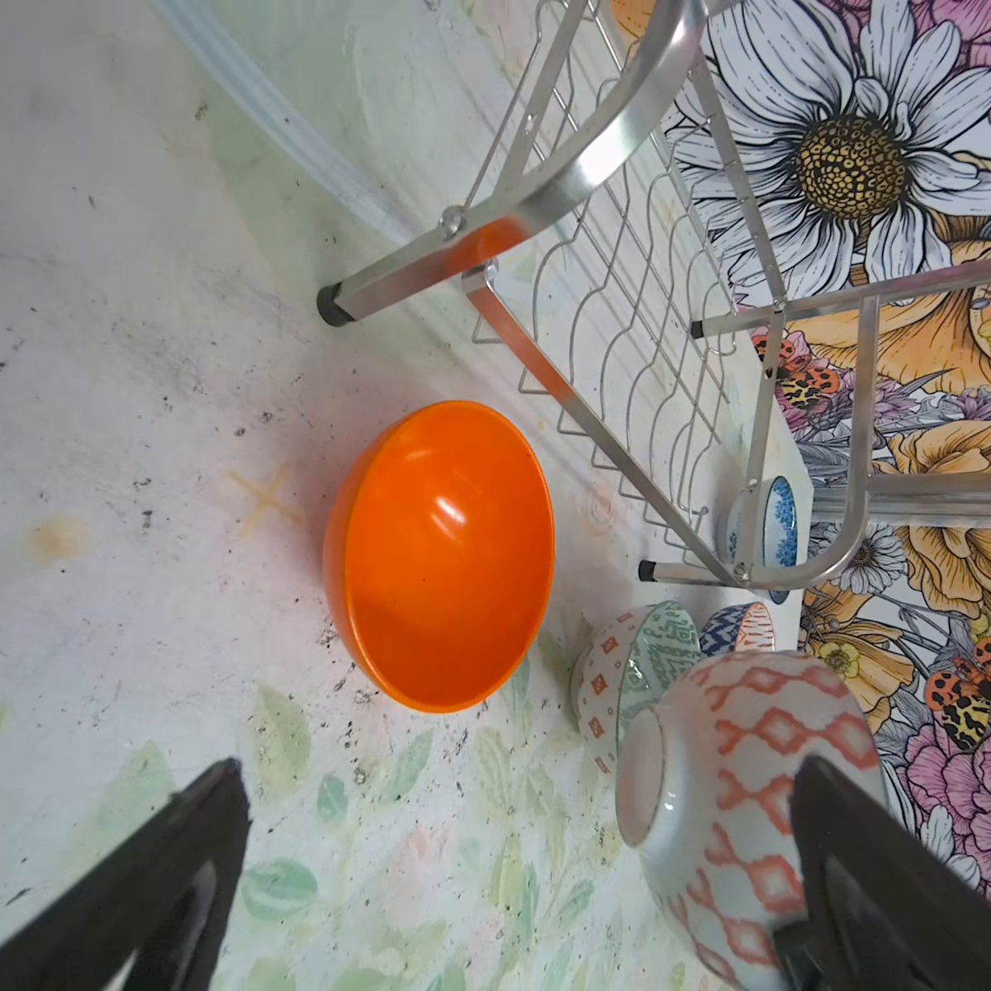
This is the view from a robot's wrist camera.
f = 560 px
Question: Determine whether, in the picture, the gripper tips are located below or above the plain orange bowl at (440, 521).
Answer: below

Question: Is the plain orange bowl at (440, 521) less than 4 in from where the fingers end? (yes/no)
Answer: no

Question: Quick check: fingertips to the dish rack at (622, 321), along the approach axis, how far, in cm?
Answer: 37.3 cm

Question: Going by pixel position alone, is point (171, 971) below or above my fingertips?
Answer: below

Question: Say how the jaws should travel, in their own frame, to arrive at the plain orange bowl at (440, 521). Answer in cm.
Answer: 3.6 cm left, 4.6 cm down, 16.2 cm forward

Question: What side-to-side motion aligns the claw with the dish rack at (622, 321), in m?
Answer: 0.082 m right

